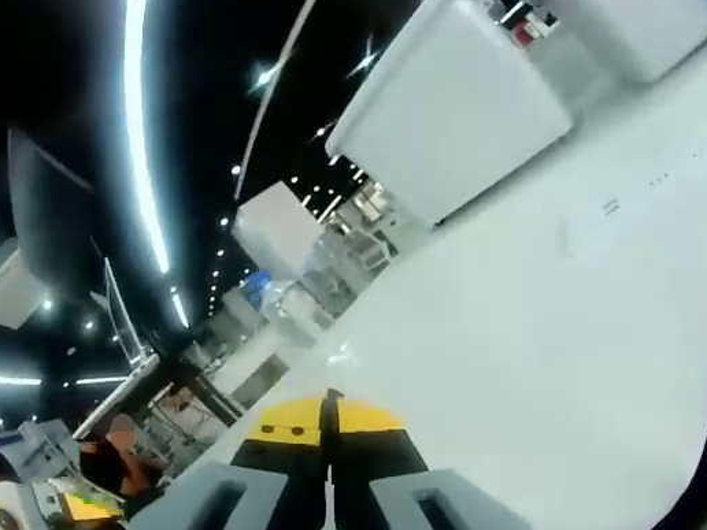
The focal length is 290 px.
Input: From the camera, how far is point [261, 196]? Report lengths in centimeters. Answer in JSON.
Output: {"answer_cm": 491}
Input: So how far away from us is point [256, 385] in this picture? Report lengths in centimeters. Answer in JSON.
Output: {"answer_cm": 165}
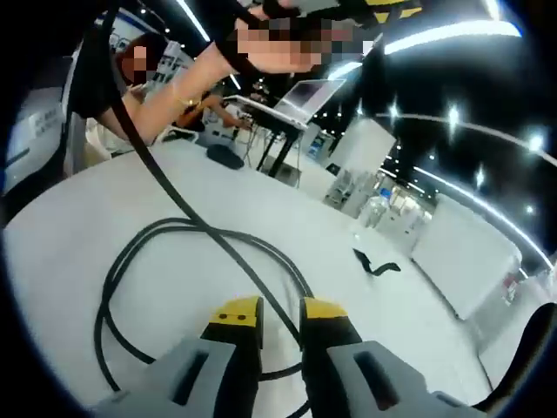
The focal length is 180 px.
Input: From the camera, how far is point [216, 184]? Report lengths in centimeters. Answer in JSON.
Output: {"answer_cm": 29}
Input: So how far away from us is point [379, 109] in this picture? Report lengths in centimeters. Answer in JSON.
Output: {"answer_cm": 350}
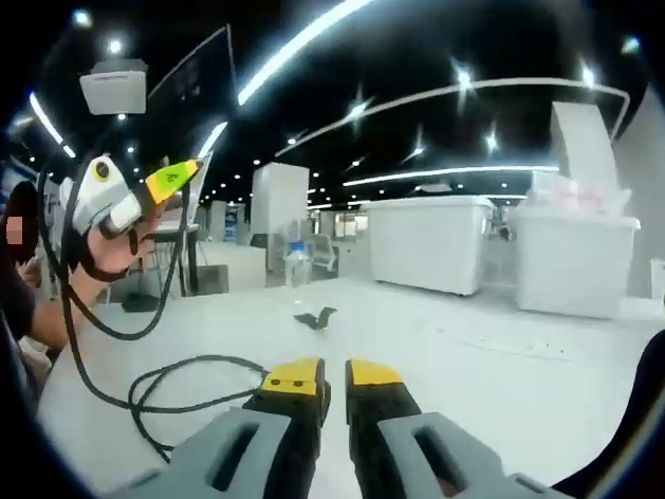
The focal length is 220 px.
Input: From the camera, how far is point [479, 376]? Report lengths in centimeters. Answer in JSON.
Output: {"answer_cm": 19}
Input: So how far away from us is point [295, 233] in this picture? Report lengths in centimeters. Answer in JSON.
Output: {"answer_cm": 427}
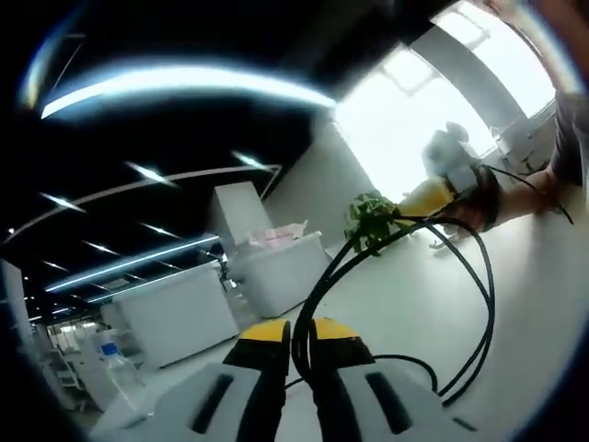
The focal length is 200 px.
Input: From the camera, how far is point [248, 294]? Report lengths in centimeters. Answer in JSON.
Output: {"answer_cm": 71}
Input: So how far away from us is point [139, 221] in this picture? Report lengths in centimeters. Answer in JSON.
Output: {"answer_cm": 278}
